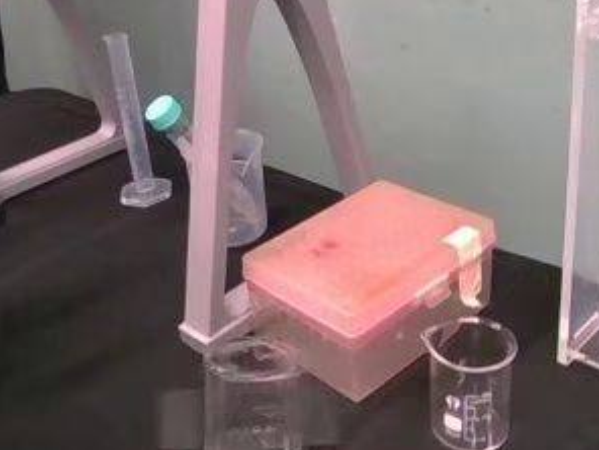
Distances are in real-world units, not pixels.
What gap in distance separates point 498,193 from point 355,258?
0.45 meters

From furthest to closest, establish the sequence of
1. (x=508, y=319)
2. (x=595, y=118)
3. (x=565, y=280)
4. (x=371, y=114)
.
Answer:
1. (x=371, y=114)
2. (x=508, y=319)
3. (x=565, y=280)
4. (x=595, y=118)

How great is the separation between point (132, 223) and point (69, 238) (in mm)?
48

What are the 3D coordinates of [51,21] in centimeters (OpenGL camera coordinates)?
(-43.5, 35.6, -133.4)

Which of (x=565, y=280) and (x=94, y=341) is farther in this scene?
(x=94, y=341)

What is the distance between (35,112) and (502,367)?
598 mm

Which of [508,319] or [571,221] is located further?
[508,319]

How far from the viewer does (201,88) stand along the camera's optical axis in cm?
40.9

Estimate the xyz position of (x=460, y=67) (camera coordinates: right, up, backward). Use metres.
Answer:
(0.158, 0.156, -0.802)

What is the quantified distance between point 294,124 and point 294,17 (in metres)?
0.56

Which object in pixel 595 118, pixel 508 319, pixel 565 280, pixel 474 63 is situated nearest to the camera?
pixel 595 118

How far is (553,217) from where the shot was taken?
80.8 centimetres

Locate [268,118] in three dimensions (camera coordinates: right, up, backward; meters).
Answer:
(-0.042, 0.138, -1.029)

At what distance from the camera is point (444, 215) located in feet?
1.51

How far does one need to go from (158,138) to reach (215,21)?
34.2cm

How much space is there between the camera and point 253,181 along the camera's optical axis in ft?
1.78

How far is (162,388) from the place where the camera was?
43.6 cm

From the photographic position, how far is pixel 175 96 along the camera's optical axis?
1.19 meters

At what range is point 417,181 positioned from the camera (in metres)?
0.91

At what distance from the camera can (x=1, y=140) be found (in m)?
0.75

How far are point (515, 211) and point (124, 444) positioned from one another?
1.782ft

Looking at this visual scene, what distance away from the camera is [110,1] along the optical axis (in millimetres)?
1211
